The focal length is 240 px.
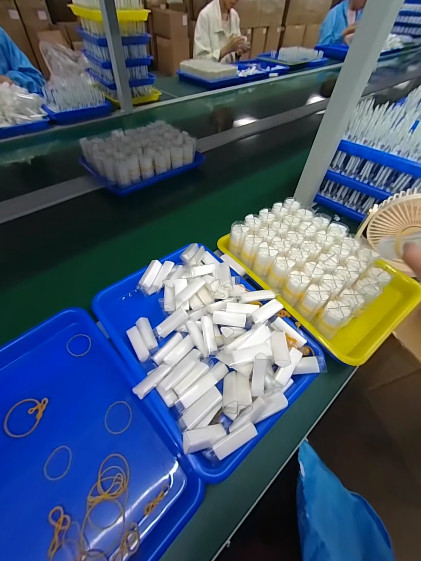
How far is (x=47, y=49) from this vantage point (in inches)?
52.98

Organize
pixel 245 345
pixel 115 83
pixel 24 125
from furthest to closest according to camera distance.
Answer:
pixel 115 83 → pixel 24 125 → pixel 245 345

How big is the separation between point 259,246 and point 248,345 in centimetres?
17.8

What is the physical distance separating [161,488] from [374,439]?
527 mm

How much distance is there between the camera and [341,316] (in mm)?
354

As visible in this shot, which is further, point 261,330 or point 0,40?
point 0,40

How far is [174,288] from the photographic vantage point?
415 millimetres

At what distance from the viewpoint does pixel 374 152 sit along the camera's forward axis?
0.52 m

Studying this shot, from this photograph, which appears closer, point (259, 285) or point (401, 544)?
point (259, 285)

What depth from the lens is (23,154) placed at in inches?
37.76

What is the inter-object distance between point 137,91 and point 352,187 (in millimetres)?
1086

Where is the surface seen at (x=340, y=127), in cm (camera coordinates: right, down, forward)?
(26.1, -30.8, 48.3)

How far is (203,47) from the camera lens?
1552 millimetres

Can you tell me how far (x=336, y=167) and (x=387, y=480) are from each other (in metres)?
0.72

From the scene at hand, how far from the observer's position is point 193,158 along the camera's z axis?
2.450 feet

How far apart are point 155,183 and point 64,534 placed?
706 millimetres

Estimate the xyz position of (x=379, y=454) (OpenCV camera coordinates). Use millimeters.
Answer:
(379, 393, 554)

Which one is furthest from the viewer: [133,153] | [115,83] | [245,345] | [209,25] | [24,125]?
[209,25]

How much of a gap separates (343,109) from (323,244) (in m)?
0.26

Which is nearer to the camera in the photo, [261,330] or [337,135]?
[261,330]

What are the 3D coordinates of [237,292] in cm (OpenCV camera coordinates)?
(4.7, 2.1, 42.2)

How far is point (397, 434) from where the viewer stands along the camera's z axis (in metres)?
0.52

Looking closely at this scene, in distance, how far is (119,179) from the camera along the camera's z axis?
25.78 inches
